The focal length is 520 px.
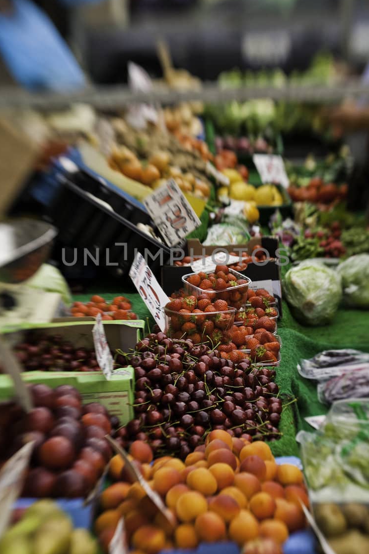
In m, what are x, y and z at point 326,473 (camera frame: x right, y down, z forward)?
(0.33, 0.46, 1.26)

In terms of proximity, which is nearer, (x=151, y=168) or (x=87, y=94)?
(x=87, y=94)

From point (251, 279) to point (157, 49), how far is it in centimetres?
270

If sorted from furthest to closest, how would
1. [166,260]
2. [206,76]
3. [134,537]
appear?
[206,76] > [166,260] > [134,537]

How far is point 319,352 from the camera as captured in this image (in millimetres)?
1706

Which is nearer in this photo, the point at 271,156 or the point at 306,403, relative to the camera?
the point at 306,403

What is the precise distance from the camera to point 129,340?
1677 mm

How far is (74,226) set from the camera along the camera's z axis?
1828 mm

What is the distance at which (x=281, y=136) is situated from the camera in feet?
7.09

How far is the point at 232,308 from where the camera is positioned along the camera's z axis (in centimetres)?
165

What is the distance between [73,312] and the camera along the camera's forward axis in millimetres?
1868

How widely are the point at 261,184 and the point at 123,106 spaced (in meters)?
0.60

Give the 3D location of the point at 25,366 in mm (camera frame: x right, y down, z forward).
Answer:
(-485, 270, 1598)

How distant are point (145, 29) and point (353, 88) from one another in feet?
5.01

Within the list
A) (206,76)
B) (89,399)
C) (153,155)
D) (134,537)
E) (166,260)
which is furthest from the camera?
(206,76)

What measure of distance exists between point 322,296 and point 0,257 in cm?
102

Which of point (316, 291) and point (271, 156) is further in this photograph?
point (271, 156)

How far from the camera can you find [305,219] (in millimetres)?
1892

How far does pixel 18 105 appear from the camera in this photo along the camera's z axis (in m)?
1.50

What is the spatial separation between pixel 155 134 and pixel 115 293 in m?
0.83

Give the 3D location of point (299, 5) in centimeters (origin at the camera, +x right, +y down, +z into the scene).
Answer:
(94, -222, 421)

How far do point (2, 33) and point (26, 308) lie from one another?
77 cm

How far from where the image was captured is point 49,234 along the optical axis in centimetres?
132
